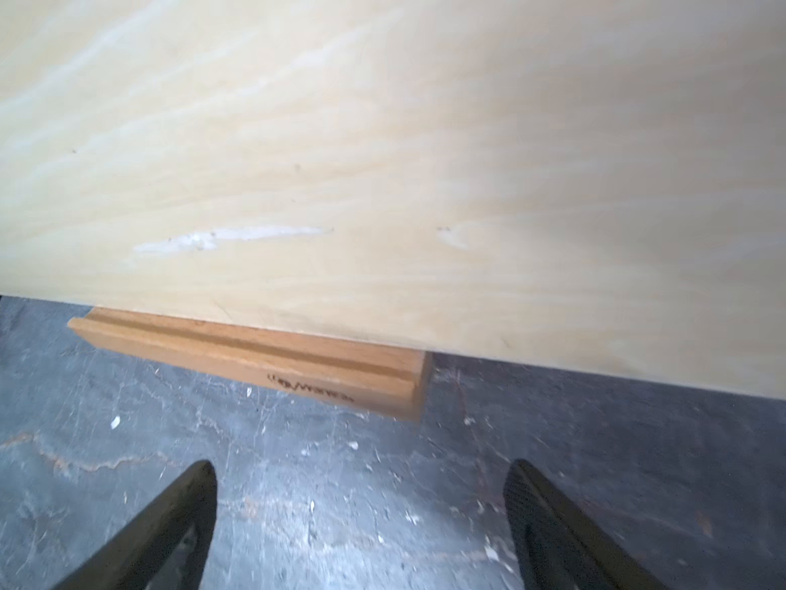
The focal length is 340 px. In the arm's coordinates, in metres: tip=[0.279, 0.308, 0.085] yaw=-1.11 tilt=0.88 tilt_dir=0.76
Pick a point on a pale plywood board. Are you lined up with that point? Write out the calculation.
Pale plywood board: pixel (558, 184)
Where the gripper would land, going straight down: (424, 465)
Gap right in the picture ≈ 0.054 m
Gap up in the picture ≈ 0.056 m
Picture right, in the arm's axes = (cos(yaw), sin(yaw)) = (cos(-1.11), sin(-1.11)) = (0.445, -0.896)
Picture up, in the arm's axes = (-sin(yaw), cos(yaw)) = (0.896, 0.445)
Move = gap right × picture right + gap up × picture up = 0.054 × (0.445, -0.896) + 0.056 × (0.896, 0.445) = (0.074, -0.023) m
Goal = tip + move = (0.279, 0.308) + (0.074, -0.023) = (0.353, 0.285) m
Length of the move = √(0.074² + (-0.023)²) = 0.077 m
Lined up (within 0.02 m)? 0.077 ≥ 0.02, so no
